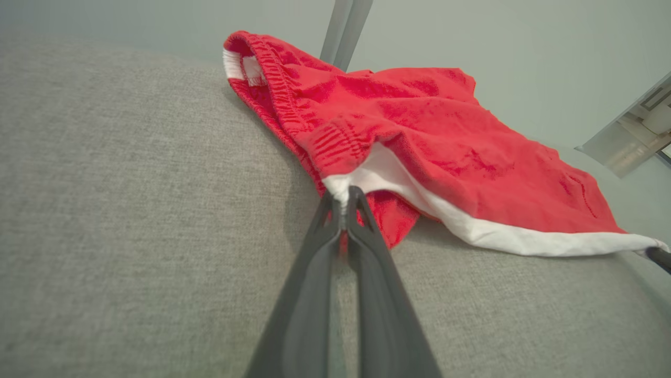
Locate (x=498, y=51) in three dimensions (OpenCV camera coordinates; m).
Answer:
(0.374, -0.297, 0.581)

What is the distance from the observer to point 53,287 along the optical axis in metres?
0.081

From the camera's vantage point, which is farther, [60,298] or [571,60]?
[571,60]

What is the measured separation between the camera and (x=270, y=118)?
171 millimetres

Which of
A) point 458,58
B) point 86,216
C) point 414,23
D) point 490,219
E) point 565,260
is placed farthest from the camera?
point 458,58

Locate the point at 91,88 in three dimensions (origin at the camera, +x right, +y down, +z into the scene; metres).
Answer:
(-0.149, -0.055, 0.149)

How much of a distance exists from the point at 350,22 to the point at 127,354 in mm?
556

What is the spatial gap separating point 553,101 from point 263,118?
0.883 meters

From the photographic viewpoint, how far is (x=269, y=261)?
0.112 metres

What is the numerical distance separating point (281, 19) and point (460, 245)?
0.479 metres

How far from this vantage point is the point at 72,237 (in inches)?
3.65

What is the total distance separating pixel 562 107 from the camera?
73.7 centimetres

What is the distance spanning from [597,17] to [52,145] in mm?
921

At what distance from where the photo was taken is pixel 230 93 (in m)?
0.196

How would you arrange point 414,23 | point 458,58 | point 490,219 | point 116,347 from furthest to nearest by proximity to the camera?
point 458,58 → point 414,23 → point 490,219 → point 116,347

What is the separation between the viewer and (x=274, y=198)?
0.136 metres

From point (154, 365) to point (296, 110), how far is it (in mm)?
142

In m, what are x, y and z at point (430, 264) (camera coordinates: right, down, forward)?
(0.052, 0.046, 0.140)

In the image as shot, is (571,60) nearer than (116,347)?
No

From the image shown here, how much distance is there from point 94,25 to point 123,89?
42.2 cm

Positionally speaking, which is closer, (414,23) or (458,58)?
(414,23)

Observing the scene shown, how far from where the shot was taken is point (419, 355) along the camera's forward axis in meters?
0.051

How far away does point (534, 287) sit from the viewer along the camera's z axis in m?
0.155
